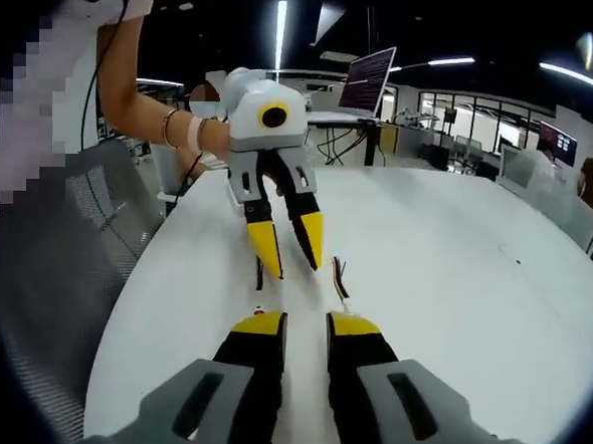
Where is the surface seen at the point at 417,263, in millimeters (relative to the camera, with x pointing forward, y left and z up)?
(238, -156, -54)

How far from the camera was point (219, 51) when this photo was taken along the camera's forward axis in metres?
3.68

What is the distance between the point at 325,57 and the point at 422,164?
135.12 inches

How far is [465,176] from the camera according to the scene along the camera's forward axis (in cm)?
67.5

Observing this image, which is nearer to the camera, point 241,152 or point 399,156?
point 241,152

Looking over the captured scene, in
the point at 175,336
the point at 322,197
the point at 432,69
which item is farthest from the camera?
the point at 432,69

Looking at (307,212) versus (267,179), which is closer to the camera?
(307,212)

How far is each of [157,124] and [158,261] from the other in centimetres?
21.0

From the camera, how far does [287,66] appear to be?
460.1 centimetres

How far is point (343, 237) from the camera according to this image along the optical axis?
0.29 meters

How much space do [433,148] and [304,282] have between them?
4.68 m

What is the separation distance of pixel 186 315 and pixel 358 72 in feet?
2.81

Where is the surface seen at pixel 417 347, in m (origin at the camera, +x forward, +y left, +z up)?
(0.141, -0.106, -0.111)

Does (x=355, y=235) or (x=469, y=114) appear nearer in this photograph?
(x=355, y=235)

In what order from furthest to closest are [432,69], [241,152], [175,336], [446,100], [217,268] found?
[446,100] > [432,69] > [217,268] > [241,152] > [175,336]

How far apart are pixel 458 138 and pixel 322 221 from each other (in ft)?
17.81

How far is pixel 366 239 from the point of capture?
11.30 inches

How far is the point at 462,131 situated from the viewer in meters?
3.67

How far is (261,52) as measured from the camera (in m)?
3.96

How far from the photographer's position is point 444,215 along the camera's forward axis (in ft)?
1.17

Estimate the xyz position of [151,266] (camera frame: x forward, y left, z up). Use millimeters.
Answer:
(223, 188, -58)

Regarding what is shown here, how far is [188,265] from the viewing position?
23.2 centimetres

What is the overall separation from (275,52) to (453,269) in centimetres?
566.4
